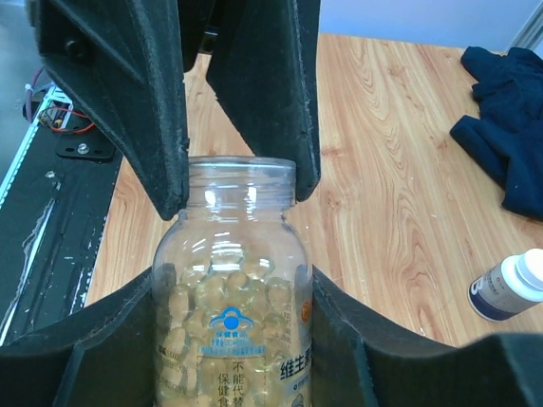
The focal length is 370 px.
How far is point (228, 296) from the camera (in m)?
0.094
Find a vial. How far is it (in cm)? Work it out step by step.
Position in the image: (523, 282)
Endpoints: (504, 260), (527, 309)
Size in pixels = sqrt((527 - 504)**2 + (309 - 260)**2) = 54 px
Physical size ~ 5.3 cm
Depth = focal length * physical size / size in pixels = 370 * 5.3 / 54 = 36.3 cm
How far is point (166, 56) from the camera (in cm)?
8.9
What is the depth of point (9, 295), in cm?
36.1
